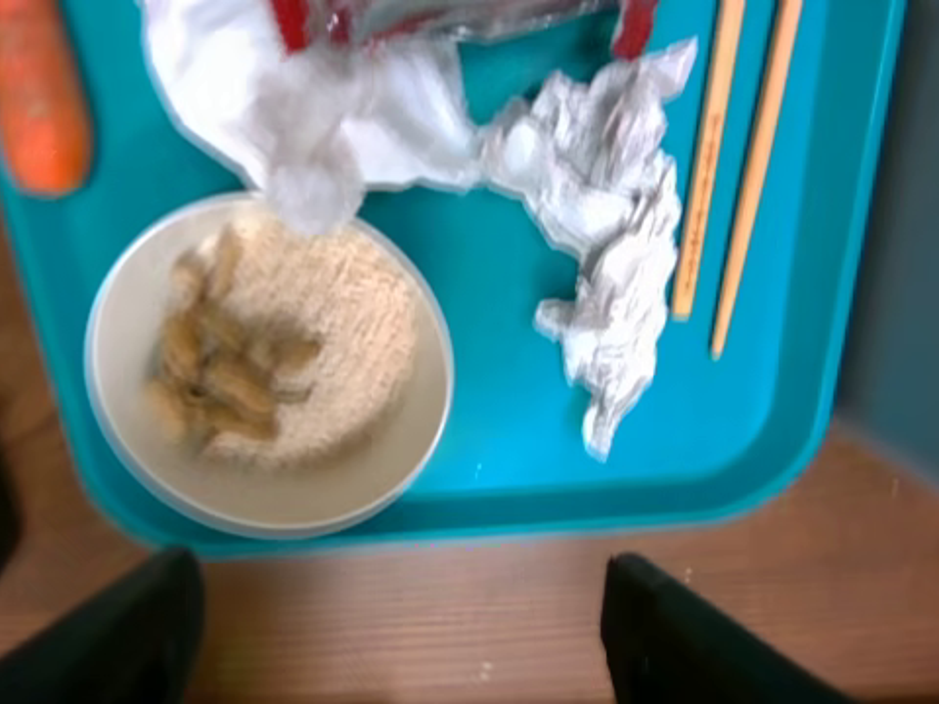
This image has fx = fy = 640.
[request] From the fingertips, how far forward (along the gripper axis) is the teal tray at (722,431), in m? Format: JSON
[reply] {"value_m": 0.155}
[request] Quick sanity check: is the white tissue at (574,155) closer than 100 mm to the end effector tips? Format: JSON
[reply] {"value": false}
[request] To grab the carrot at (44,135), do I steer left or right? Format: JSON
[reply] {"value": "left"}
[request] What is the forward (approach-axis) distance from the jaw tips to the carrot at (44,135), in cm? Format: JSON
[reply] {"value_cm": 13.8}
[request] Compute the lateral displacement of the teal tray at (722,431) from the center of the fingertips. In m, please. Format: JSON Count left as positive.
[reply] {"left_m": -0.135}
